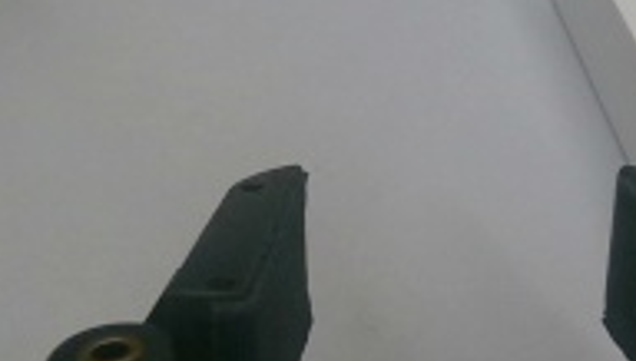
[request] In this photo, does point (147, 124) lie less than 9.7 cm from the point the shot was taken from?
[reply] no
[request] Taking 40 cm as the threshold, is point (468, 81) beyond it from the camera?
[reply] no
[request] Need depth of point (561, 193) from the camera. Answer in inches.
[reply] 8 in
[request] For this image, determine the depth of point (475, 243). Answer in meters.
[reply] 0.20 m
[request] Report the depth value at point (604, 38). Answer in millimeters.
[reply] 228 mm
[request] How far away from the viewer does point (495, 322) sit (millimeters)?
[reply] 188 mm
